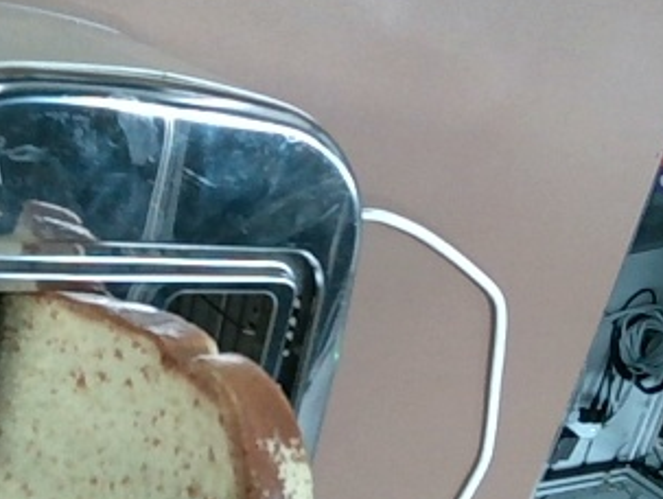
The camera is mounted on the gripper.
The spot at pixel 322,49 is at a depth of 45.4 centimetres.
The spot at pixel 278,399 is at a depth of 16.9 centimetres.
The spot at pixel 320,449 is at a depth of 55.9 centimetres.
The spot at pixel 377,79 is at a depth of 48.0 centimetres.
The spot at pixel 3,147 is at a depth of 19.8 centimetres.
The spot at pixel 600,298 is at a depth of 67.8 centimetres.
